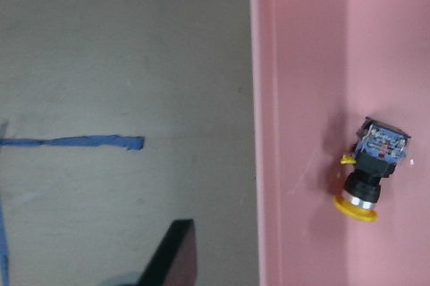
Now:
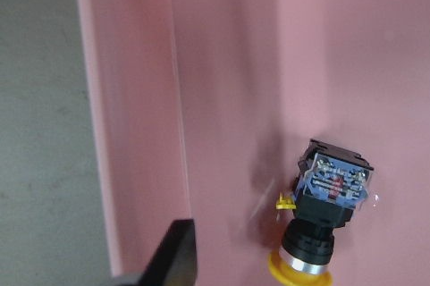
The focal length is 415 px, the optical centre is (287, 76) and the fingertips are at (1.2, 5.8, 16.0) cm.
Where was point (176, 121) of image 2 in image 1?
[274, 100]
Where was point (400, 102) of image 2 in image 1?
out of view
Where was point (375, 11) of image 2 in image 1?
[415, 26]
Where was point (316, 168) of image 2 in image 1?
[371, 134]
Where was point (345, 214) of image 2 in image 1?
[389, 167]
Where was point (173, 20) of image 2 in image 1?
[276, 29]
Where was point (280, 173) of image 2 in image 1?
[343, 141]
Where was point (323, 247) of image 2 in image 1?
[373, 190]
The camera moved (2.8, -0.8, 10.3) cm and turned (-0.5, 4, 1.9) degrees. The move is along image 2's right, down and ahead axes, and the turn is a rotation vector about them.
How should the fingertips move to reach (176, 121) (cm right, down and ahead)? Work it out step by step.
Match in image 1: (274, 100)
Lens distortion: small
Without the rotation = (274, 100) rotated by (0.5, -4, -1.9) degrees = (246, 97)
Parallax in x = 246 - 176 = 70 px
Pixels from centre = 246 - 287 = -41 px
Depth = (focal length * move right - pixels from centre * move ahead) / parallax = (415 * 2.8 - (-41) * 10.3) / 70 = (1162 - (-422.3)) / 70 = 1584.3 / 70 = 22.6 cm
Right of the camera = (x - centre x) * depth / focal length = (176 - 287) * 22.6 / 415 = -6.0 cm
Down from the camera = (y - centre y) * depth / focal length = (121 - 76) * 22.6 / 415 = 2.5 cm
From the fingertips = (right, down, depth) - fingertips = (-6.0, 2.5, 22.6) - (1.2, 5.8, 16.0) = (-7.2, -3.3, 6.6) cm
Would closing now pinch that exact spot? no
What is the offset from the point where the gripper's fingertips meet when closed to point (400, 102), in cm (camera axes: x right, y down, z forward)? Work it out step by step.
Match in image 1: out of view, so can't triangulate
Depth by eye: about 24.9 cm
Right of the camera = (x - centre x) * depth / focal length = (400 - 287) * 24.9 / 415 = 6.8 cm
Down from the camera = (y - centre y) * depth / focal length = (102 - 76) * 24.9 / 415 = 1.6 cm
From the fingertips = (right, down, depth) - fingertips = (6.8, 1.6, 24.9) - (1.2, 5.8, 16.0) = (5.6, -4.2, 8.9) cm
Would closing now pinch that exact spot? no
